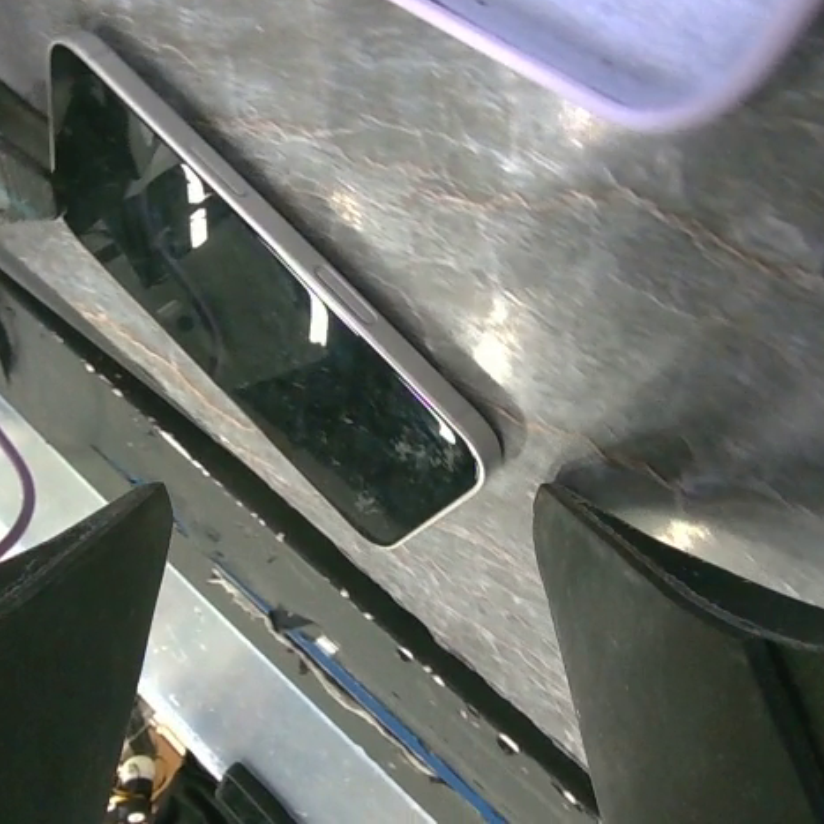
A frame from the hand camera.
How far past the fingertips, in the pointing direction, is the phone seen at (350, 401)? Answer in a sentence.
The forward offset of the phone seen at (350, 401) from the gripper's fingertips along the gripper's axis is 28mm.
